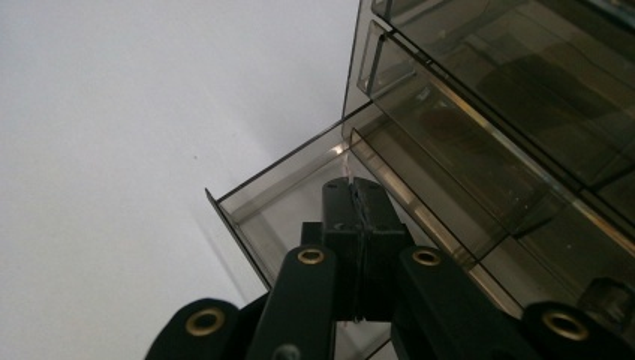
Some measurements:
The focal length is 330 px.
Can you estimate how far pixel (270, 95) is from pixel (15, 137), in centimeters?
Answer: 12.9 centimeters
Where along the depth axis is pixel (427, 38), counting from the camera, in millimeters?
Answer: Maybe 93 millimeters.
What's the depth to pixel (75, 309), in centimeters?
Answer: Pixel (75, 309) sits about 12.7 centimeters away.
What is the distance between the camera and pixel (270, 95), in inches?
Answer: It's roughly 6.9 inches from the lens.
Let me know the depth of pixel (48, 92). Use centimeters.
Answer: Around 17.5 centimeters.
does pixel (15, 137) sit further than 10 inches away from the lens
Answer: No.
